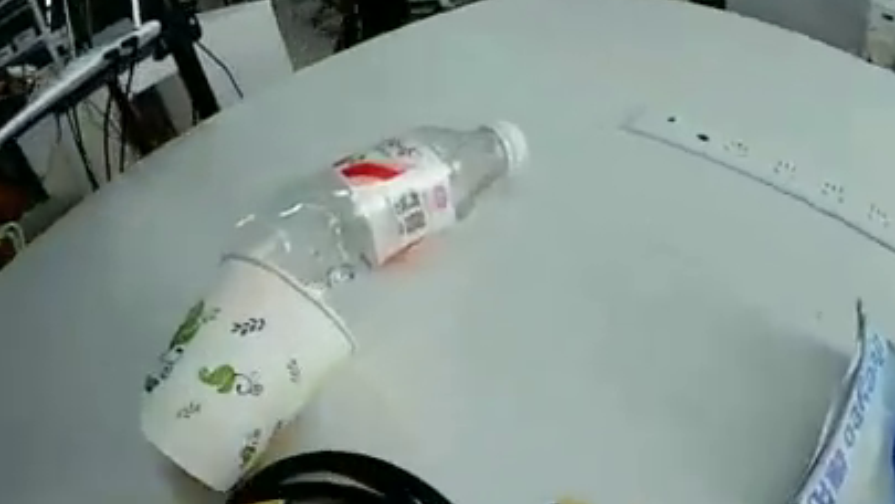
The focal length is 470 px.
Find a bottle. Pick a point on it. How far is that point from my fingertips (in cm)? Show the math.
Where the fingertips would meet: pixel (447, 487), depth ≈ 12.8 cm
Bottle: pixel (337, 224), depth ≈ 22.6 cm
Ahead = object depth − fingertip depth = 22.6 − 12.8 = 9.8 cm
Right of the fingertips ≈ -4.7 cm
Down from the fingertips ≈ -9.1 cm
Distance = √(ahead² + right² + down²) = √(9.8² + (-4.7)² + (-9.1)²) = 14.2 cm
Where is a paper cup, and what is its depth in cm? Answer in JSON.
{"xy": [255, 348], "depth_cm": 16.2}
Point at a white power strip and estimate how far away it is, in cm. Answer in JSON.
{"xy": [666, 127], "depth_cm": 31.4}
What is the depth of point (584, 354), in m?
0.194
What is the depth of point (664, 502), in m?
0.140
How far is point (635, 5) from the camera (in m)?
0.617
